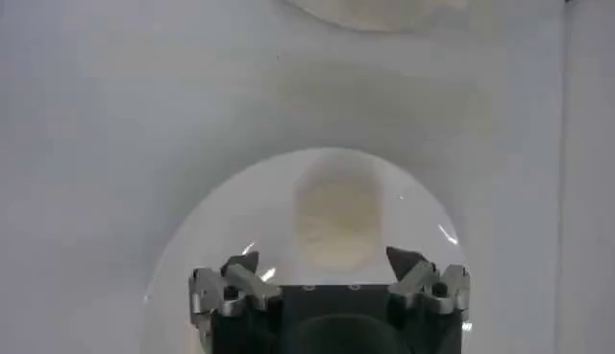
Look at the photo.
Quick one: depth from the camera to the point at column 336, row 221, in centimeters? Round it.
30 centimetres
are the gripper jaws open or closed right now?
open
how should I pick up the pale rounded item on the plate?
Grip it lightly from both sides so it doesn't get squashed, and avoid hitting the plate.
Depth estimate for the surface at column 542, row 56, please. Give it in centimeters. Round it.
39 centimetres
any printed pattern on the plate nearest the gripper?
no, plain and glossy
